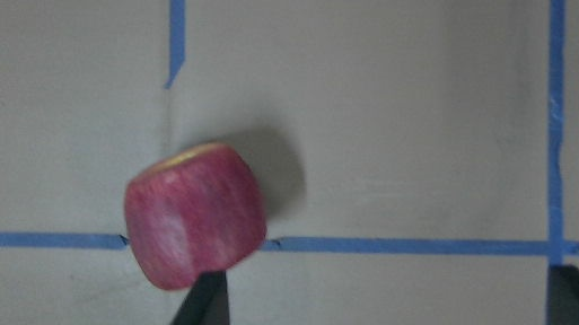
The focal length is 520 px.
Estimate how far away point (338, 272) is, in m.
0.339
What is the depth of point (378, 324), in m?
0.340
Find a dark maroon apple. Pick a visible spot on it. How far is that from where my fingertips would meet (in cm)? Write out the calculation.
Where the fingertips would meet: pixel (384, 279), depth: about 16.0 cm
Dark maroon apple: pixel (193, 205), depth: about 27.8 cm
Ahead = object depth - fingertip depth = 27.8 - 16.0 = 11.8 cm
Right of the fingertips: about -9.2 cm
Down from the fingertips: about 0.4 cm
Straight-line distance = sqrt(ahead^2 + right^2 + down^2) = sqrt(11.8^2 + (-9.2)^2 + 0.4^2) = 15.0 cm
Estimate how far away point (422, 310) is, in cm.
33.9
